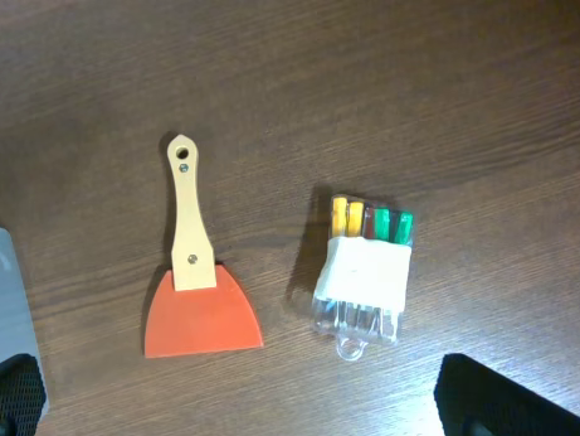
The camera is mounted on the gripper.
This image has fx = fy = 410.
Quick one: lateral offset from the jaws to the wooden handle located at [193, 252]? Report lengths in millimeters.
34 mm to the left
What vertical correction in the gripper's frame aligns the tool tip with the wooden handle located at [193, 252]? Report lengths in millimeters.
88 mm down
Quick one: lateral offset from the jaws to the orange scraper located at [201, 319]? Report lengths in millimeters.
27 mm to the left
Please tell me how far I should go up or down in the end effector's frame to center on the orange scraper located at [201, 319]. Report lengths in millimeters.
139 mm down
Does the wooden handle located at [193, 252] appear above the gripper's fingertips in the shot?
yes
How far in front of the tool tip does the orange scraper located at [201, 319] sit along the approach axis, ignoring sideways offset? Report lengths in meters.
about 0.202 m
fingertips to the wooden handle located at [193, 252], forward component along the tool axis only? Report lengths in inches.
about 8.8 in
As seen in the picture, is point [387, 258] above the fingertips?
yes
